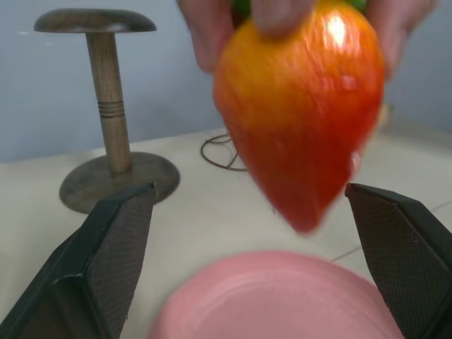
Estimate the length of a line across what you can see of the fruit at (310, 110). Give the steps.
Physical size ≈ 5.0 cm
Opposite edges: (234, 145), (383, 77)
Size in the image = √((383 - 234)² + (145 - 77)²) = 164 px
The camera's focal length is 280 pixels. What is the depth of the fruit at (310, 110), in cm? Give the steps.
Depth = focal length × physical size / size in the image = 280 × 5.0 / 164 = 8.5 cm
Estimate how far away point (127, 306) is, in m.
0.07
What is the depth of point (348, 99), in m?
0.08
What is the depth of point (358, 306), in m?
0.22
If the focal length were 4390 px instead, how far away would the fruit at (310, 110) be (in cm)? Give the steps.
Depth = focal length × physical size / size in the image = 4390 × 5.0 / 164 = 133.8 cm
